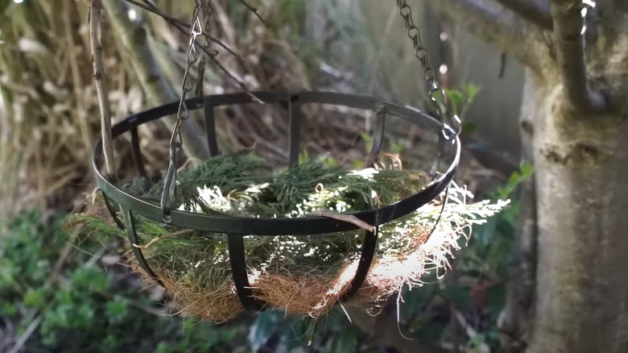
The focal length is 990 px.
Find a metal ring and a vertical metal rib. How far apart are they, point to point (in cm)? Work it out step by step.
Metal ring: at (283, 224), depth ≈ 90.7 cm
Vertical metal rib: at (137, 244), depth ≈ 99.3 cm
Offset across the image ≈ 15.1 cm
Depth offset = 99.3 − 90.7 = 8.6 cm
Total distance = √(offset across the image² + depth offset²) = √(15.1² + 8.6²) = 17.4 cm
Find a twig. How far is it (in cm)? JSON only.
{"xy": [344, 219], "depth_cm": 91.1}
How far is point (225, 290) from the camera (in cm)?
104.4
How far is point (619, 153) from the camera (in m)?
1.369
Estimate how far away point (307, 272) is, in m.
1.043
